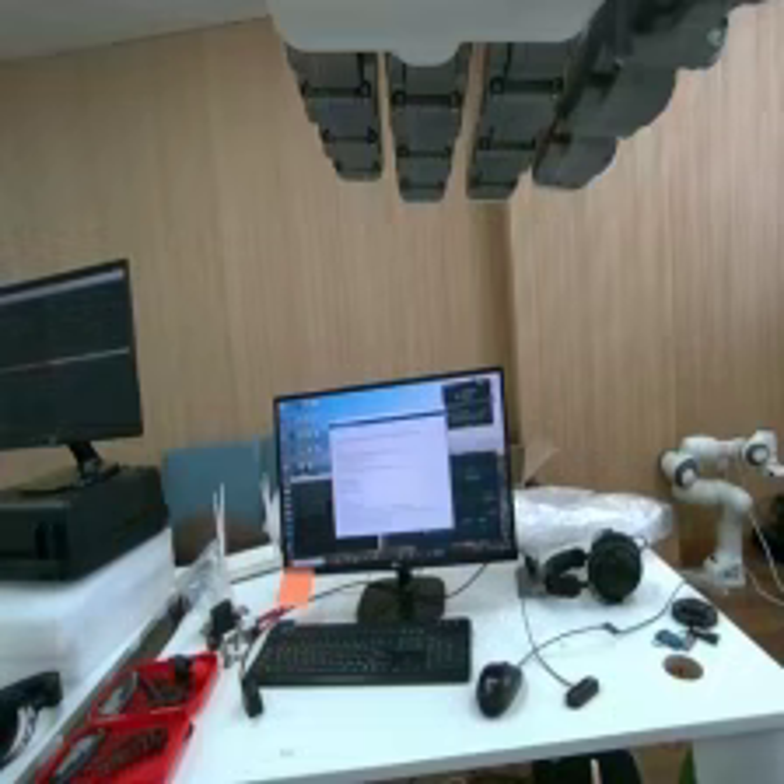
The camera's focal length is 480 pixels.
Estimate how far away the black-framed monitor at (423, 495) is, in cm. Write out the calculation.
Actual span ≈ 52.4 cm
Edges: (283, 507), (510, 489)
Span in the image = √((510 − 283)² + (507 − 489)²) = 228 px
Depth = focal length × actual span / span in the image = 480 × 52.4 / 228 = 110.3 cm
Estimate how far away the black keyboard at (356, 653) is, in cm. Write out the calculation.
Actual span ≈ 42.6 cm
Edges: (260, 656), (470, 651)
Span in the image = √((470 − 260)² + (656 − 651)²) = 210 px
Depth = focal length × actual span / span in the image = 480 × 42.6 / 210 = 97.4 cm
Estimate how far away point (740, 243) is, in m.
2.479
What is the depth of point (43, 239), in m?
2.791
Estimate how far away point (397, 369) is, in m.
2.779
